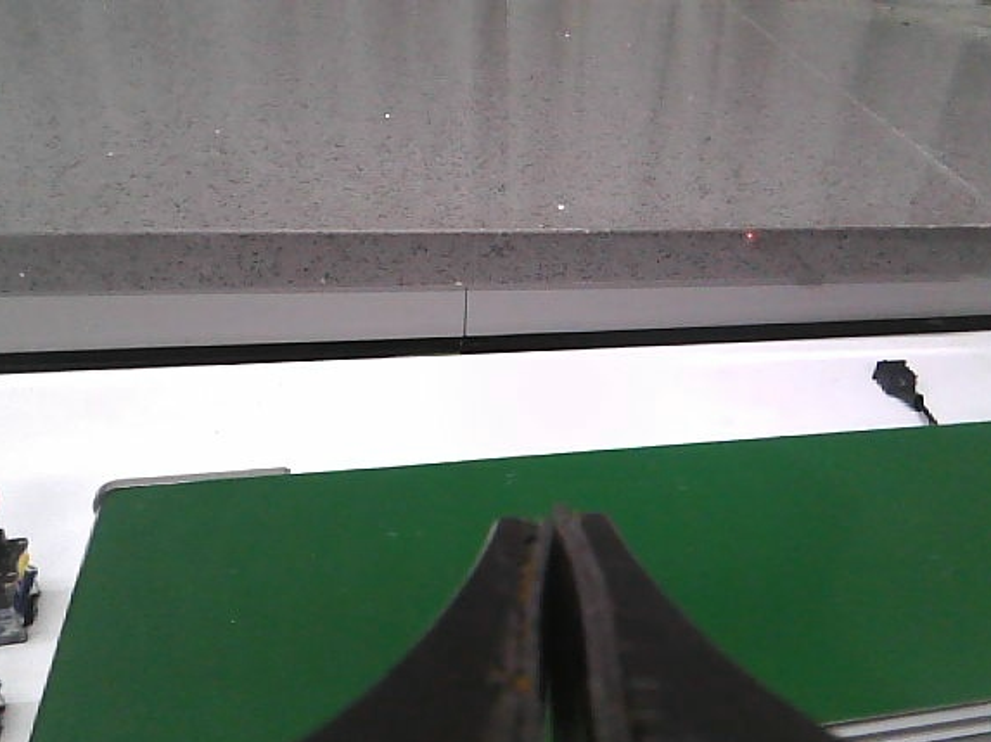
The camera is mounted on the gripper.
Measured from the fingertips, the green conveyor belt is 30.0 centimetres away.
